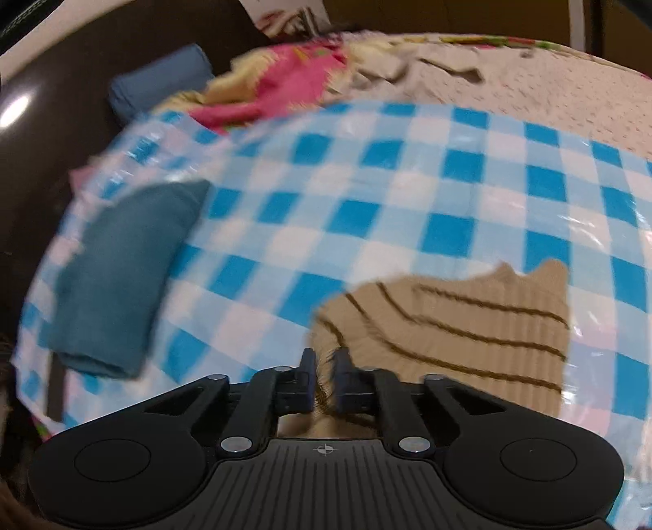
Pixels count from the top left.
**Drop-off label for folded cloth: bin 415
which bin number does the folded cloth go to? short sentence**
The folded cloth goes to bin 415.

**Give the depth of the surface at <505, 180> relative to the camera. Measure in cm. Roughly is fine. Answer in JSON.**
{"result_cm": 31}

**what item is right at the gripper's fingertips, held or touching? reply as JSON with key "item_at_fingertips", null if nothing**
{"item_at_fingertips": "beige cloth with dark stripes"}

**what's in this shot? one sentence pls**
A black two-finger gripper reaches over a beige cloth with dark stripes on a blue and white checked sheet, with a folded teal cloth to the left and more fabric behind.

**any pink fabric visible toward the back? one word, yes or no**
Yes

